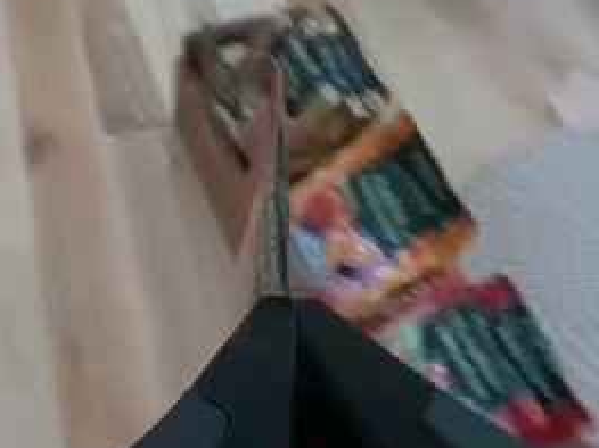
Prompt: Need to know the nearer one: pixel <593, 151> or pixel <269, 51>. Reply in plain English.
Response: Pixel <269, 51> is in front.

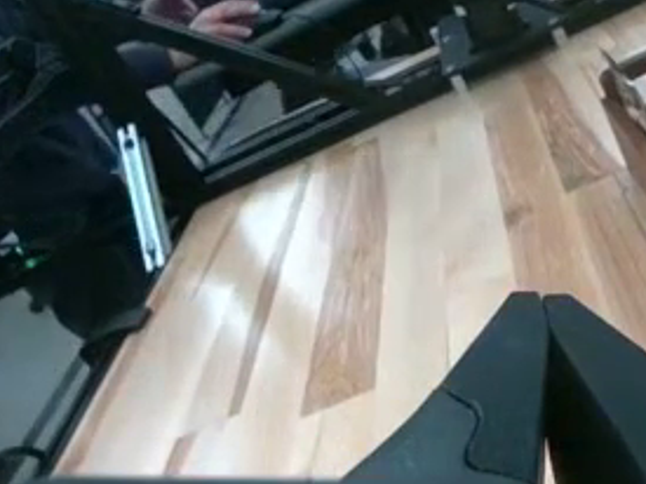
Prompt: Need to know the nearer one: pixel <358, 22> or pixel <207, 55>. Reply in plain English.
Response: Pixel <207, 55> is in front.

